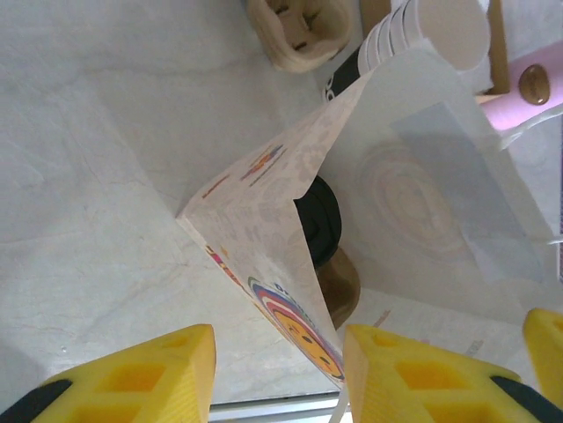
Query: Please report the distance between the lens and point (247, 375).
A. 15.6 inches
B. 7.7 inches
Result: A.
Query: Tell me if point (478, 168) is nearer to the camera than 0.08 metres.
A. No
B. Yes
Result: A.
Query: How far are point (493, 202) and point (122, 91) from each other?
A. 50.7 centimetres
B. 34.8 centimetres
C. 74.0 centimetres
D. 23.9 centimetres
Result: B.
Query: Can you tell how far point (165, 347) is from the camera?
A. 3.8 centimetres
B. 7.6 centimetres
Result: B.
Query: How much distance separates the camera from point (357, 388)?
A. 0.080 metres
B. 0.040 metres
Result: A.
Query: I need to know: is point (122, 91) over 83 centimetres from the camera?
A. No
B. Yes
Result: A.
